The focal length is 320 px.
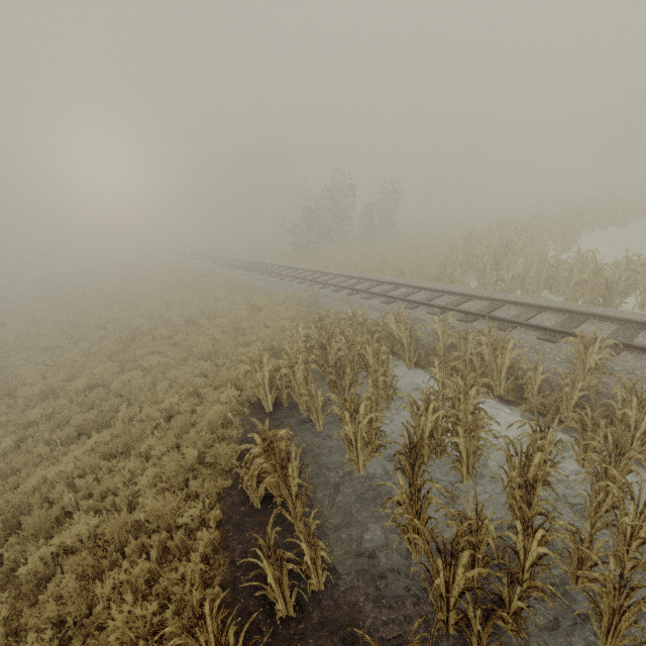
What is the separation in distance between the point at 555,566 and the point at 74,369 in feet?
51.9

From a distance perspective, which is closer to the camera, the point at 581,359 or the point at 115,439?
the point at 581,359

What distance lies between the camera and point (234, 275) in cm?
2666

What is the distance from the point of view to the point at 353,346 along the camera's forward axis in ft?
29.6

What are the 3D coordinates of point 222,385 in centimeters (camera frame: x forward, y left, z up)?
(1008, 313, -194)

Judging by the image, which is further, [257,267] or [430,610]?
[257,267]

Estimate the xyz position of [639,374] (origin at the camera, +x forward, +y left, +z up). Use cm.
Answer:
(690, -676, -111)

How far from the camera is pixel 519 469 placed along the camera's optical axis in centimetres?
466

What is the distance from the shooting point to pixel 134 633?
4262mm

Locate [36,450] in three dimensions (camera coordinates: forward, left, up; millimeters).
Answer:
(8125, 7198, -3212)

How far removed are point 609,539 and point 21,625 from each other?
8765mm

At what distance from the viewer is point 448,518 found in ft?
17.7

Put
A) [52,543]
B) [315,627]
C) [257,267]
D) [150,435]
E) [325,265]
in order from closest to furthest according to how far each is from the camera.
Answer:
[315,627] → [52,543] → [150,435] → [325,265] → [257,267]

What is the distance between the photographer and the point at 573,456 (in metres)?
6.17

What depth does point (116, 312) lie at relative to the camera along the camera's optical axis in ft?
65.1

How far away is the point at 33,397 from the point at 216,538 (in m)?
10.4

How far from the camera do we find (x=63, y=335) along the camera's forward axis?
1823cm

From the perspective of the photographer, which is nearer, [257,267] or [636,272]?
[636,272]

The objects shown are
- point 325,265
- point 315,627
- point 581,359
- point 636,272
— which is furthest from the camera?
point 325,265

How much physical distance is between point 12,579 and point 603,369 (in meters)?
11.7
